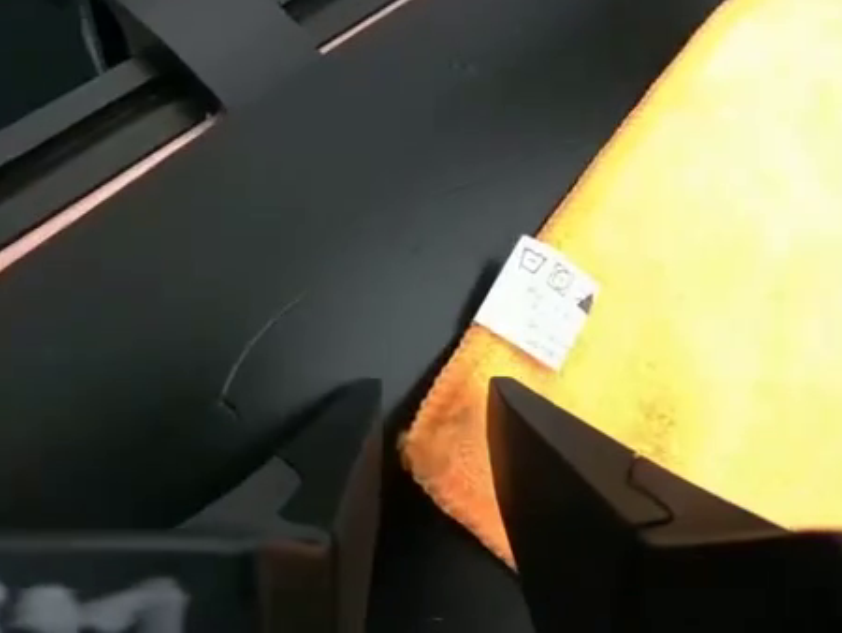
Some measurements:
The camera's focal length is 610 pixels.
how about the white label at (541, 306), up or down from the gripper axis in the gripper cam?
up
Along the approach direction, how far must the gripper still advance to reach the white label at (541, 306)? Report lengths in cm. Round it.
2
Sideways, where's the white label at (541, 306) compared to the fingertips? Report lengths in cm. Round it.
right by 2
